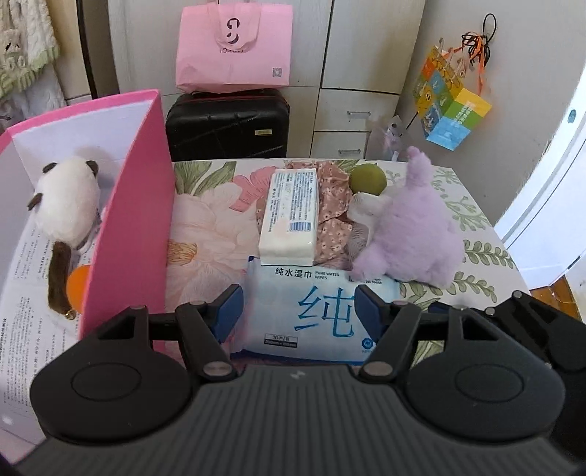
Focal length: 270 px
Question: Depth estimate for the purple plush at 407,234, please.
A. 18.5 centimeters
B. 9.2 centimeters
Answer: A

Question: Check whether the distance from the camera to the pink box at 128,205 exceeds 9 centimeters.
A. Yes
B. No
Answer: A

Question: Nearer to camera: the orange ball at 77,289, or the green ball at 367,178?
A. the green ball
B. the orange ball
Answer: B

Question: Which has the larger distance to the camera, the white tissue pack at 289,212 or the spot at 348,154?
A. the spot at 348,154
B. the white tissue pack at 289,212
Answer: A

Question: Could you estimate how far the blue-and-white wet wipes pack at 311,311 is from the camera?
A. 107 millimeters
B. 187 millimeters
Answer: B

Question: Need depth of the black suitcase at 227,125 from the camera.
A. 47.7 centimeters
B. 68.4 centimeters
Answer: B

